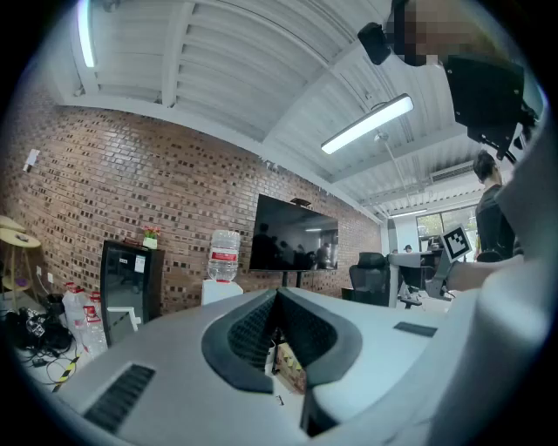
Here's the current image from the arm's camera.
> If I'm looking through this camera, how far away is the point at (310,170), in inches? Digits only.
108
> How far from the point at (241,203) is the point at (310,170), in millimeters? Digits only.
1875
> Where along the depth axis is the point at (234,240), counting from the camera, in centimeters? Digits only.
110
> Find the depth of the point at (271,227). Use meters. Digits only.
1.28
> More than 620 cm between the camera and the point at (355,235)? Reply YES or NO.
NO.
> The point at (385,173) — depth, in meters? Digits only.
2.51
